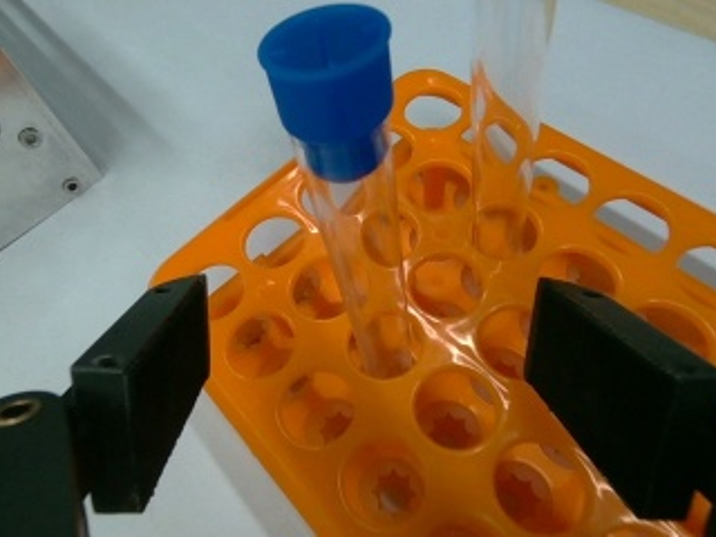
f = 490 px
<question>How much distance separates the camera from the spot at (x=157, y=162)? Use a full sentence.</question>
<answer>Along the camera's viewing axis, the spot at (x=157, y=162) is 22.9 cm out.</answer>
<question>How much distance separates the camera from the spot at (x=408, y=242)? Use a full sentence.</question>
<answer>Along the camera's viewing axis, the spot at (x=408, y=242) is 13.9 cm out.</answer>
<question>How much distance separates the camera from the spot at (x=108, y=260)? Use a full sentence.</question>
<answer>Along the camera's viewing axis, the spot at (x=108, y=260) is 20.3 cm out.</answer>
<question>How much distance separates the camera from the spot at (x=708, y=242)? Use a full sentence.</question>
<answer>Along the camera's viewing axis, the spot at (x=708, y=242) is 12.6 cm out.</answer>
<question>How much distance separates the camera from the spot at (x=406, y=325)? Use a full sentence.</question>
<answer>Along the camera's viewing axis, the spot at (x=406, y=325) is 11.7 cm out.</answer>
